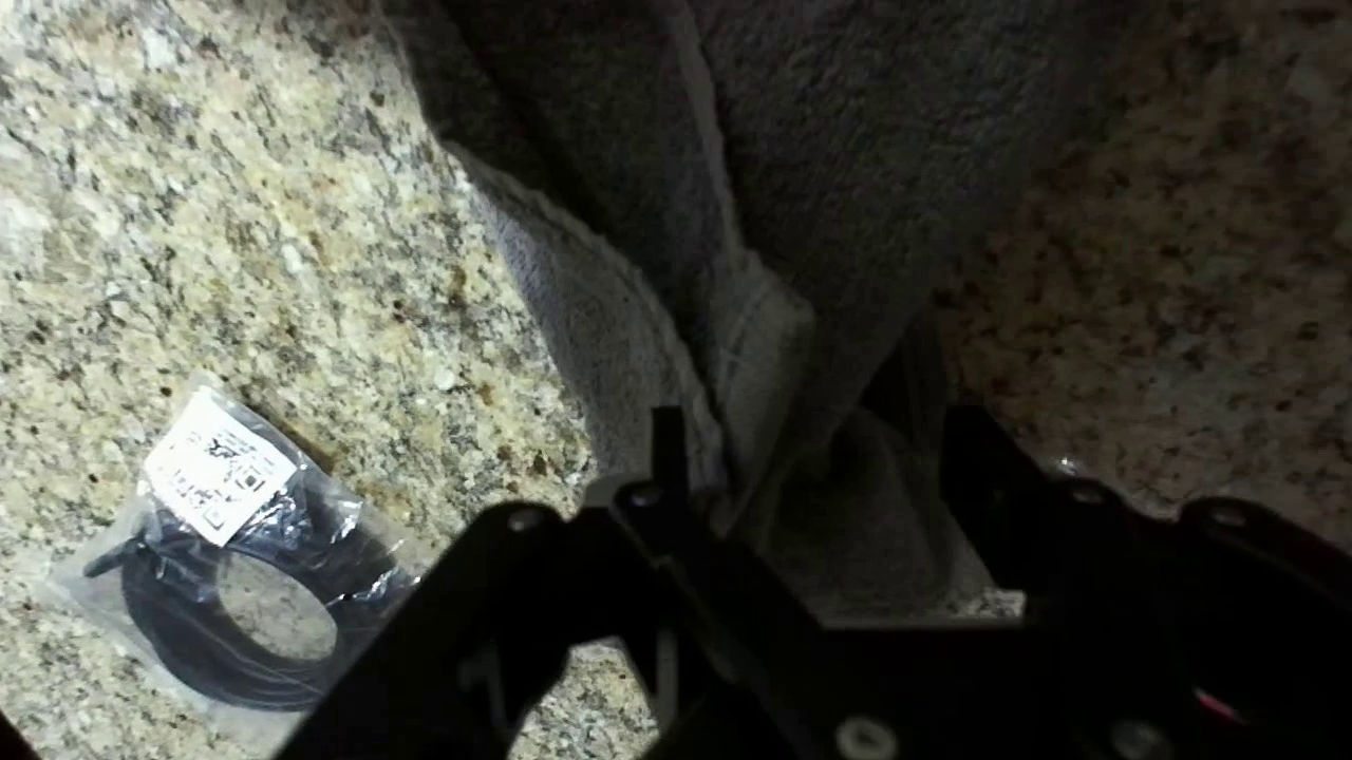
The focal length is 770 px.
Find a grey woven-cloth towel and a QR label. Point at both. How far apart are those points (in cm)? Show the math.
Grey woven-cloth towel: at (739, 156), depth ≈ 19.4 cm
QR label: at (218, 471), depth ≈ 33.9 cm
Offset in the image plane ≈ 23.7 cm
Depth offset = 33.9 - 19.4 = 14.5 cm
Distance = sqrt(offset in the image plane^2 + depth offset^2) = sqrt(23.7^2 + 14.5^2) = 27.8 cm
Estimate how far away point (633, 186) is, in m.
0.244
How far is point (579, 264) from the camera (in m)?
0.219
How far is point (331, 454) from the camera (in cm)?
35.2
